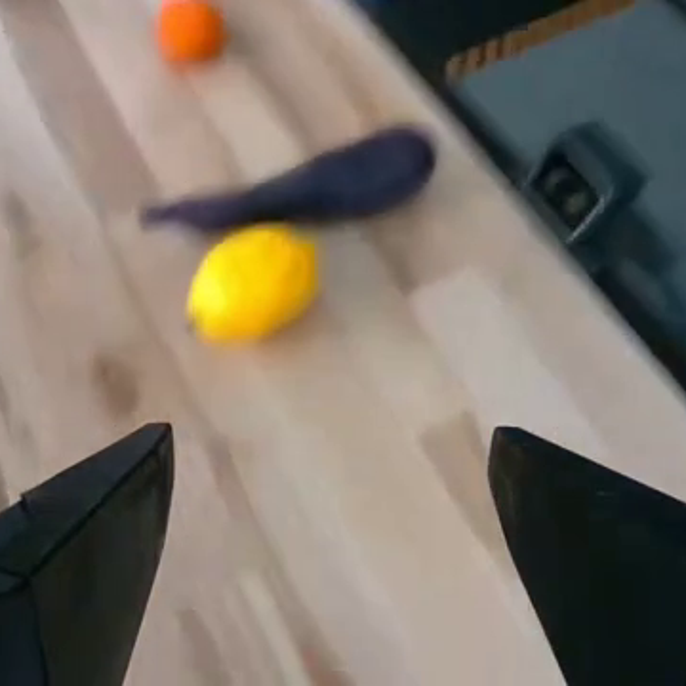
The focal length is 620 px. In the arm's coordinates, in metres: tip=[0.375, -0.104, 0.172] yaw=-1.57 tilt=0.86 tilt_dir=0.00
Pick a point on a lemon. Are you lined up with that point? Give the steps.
Lemon: pixel (252, 286)
Spot straight below the gripper: (315, 595)
Offset right in the image ~ -0.028 m
Offset up in the image ~ 0.128 m
Image right, in the arm's axes = (cos(yaw), sin(yaw)) = (cos(-1.57), sin(-1.57)) = (0.001, -1.000)
Image up, in the arm's axes = (-sin(yaw), cos(yaw)) = (1.000, 0.001)
Move = offset right * image right + offset up * image up = -0.028 * (0.001, -1.000) + 0.128 * (1.000, 0.001) = (0.128, 0.028) m
Goal = tip + move = (0.375, -0.104) + (0.128, 0.028) = (0.503, -0.076) m
Distance to move = sqrt(0.128**2 + 0.028**2) = 0.131 m
Lined up (within 0.02 m)? 0.131 >= 0.02, so no
